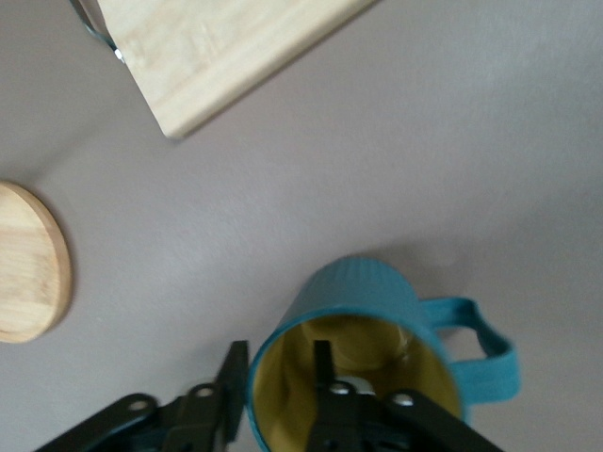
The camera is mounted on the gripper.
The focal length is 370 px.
[request] which direction should the robot hand go, and how much, to face the dark teal mug @ (363,363) straight on
In cm, please.
[reply] 4.9 centimetres right, 3.4 centimetres down.
